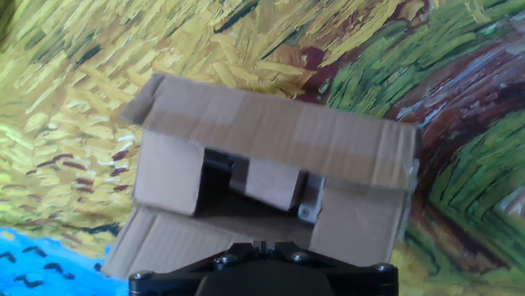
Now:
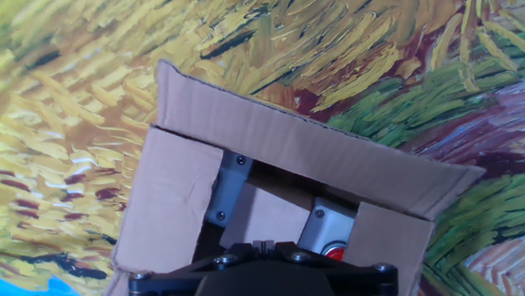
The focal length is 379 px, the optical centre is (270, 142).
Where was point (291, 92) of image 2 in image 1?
[298, 52]
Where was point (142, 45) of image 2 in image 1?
[165, 29]
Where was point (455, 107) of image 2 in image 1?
[466, 41]
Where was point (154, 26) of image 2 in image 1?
[173, 10]
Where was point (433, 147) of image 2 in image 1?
[448, 85]
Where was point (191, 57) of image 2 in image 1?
[206, 33]
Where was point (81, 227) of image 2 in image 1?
[126, 196]
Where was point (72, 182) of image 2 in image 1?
[118, 159]
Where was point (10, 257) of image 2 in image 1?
[74, 230]
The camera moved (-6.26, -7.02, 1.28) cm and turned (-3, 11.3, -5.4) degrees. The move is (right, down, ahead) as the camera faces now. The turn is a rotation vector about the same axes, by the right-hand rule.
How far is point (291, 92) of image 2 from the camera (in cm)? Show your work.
Same point in image 1: (298, 52)
Lens distortion: small
Without the rotation = (298, 52) rotated by (3, -11.3, 5.4) degrees = (232, 30)
Parallax in y = 30 - 92 = -62 px
Pixels from centre = 30 - 142 = -112 px
Depth = (focal length * move down - pixels from centre * move ahead) / parallax = (379 * (-7.02) - (-112) * 1.28) / (-62) = (-2660.58 - (-143.36)) / (-62) = -2517.22 / (-62) = 40.6 cm
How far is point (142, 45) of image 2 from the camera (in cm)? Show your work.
Same point in image 1: (165, 29)
Lens distortion: small
Without the rotation = (165, 29) rotated by (3, -11.3, 5.4) degrees = (90, -17)
Parallax in y = -17 - 45 = -62 px
Pixels from centre = -17 - 142 = -159 px
Depth = (focal length * move down - pixels from centre * move ahead) / parallax = (379 * (-7.02) - (-159) * 1.28) / (-62) = (-2660.58 - (-203.52)) / (-62) = -2457.06 / (-62) = 39.6 cm
